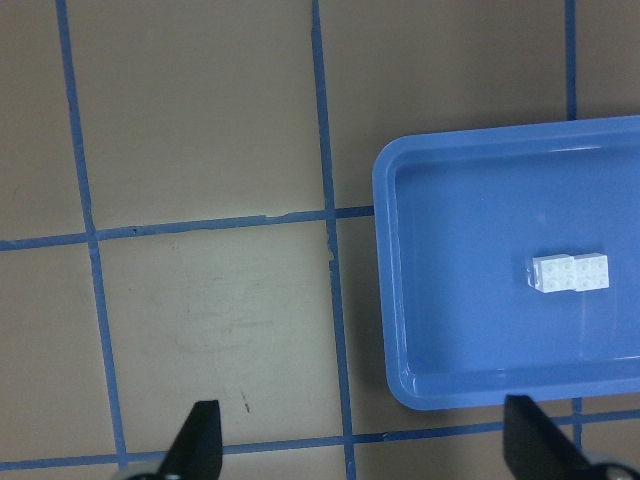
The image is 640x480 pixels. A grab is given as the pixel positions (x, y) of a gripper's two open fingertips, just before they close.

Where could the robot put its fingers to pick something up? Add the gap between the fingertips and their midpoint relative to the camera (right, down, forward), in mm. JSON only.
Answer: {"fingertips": [[564, 298], [566, 243]], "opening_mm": 55, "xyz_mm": [242, 29, 461]}

